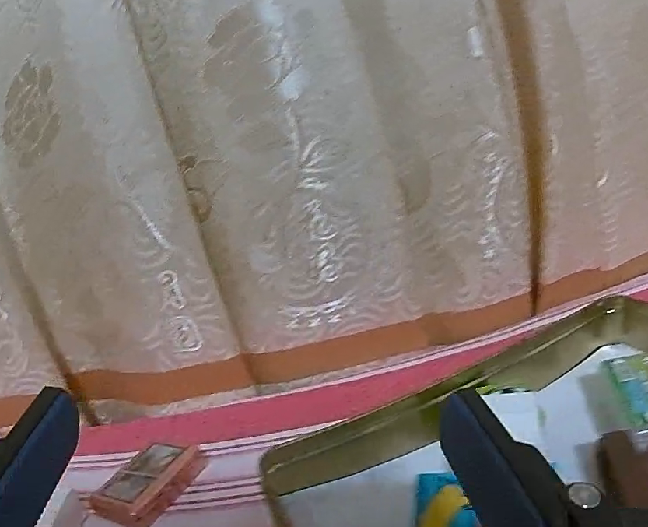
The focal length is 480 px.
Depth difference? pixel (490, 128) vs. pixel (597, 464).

Approximately 151 mm

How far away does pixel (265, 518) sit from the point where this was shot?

Approximately 239 mm

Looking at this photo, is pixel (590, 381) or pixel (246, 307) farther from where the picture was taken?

Pixel (246, 307)

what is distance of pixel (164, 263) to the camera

Approximately 335 mm

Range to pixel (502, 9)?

Approximately 354 mm

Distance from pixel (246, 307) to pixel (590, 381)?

Approximately 267 mm

